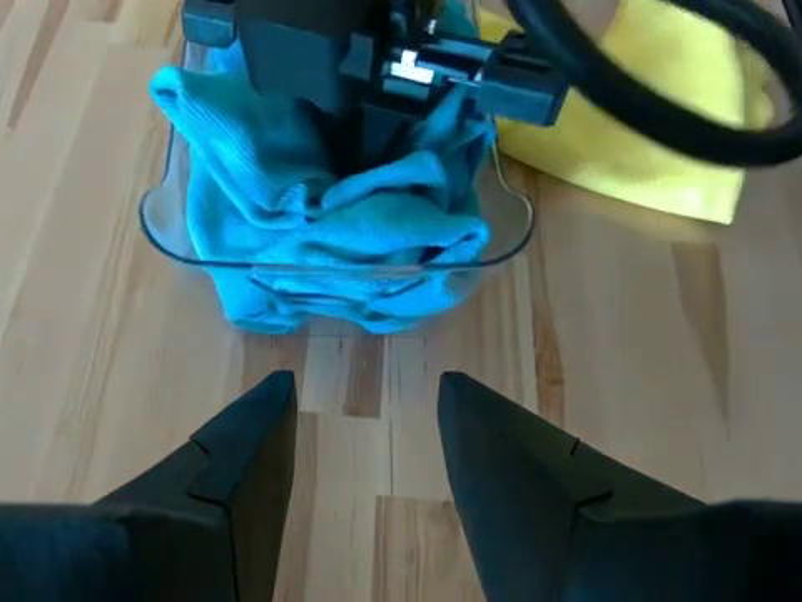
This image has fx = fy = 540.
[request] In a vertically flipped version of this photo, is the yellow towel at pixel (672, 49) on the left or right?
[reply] right
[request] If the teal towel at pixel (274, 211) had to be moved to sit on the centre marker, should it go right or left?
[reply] right
